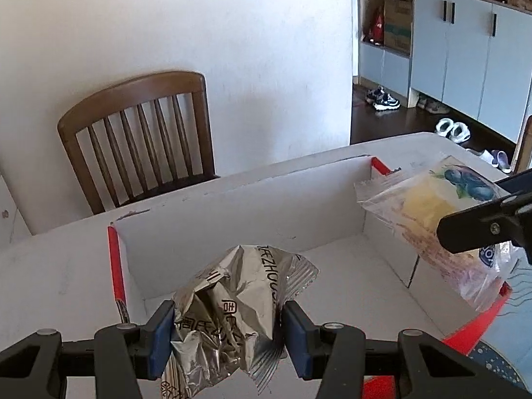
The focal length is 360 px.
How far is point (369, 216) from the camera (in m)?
0.398
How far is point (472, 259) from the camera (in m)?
0.142
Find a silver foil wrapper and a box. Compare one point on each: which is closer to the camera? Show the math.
Silver foil wrapper: pixel (226, 326), depth ≈ 12.8 cm
Box: pixel (398, 12), depth ≈ 211.2 cm
Compare the depths: 12.8 < 211.2
Closer to the camera: silver foil wrapper
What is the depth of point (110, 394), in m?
0.066
